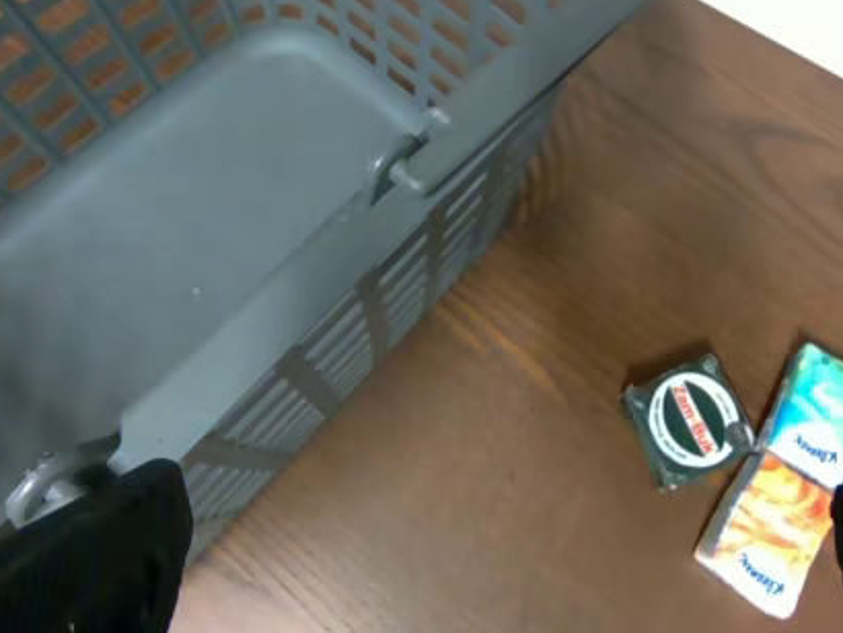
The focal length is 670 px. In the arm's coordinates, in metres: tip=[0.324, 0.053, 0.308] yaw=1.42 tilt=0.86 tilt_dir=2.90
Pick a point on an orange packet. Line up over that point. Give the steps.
Orange packet: at (770, 527)
Where the gripper would land: (442, 535)
Gap right in the picture ≈ 0.183 m
Gap up in the picture ≈ 0.006 m
Picture right, in the arm's axes = (cos(yaw), sin(yaw)) = (cos(1.42), sin(1.42)) = (0.150, 0.989)
Picture up, in the arm's axes = (-sin(yaw), cos(yaw)) = (-0.989, 0.150)
Move = gap right × picture right + gap up × picture up = 0.183 × (0.150, 0.989) + 0.006 × (-0.989, 0.150) = (0.022, 0.182) m
Target = tip + move = (0.324, 0.053) + (0.022, 0.182) = (0.346, 0.235) m
Length of the move = √(0.022² + 0.182²) = 0.183 m
Lined up already (within 0.02 m)? 0.183 ≥ 0.02, so no
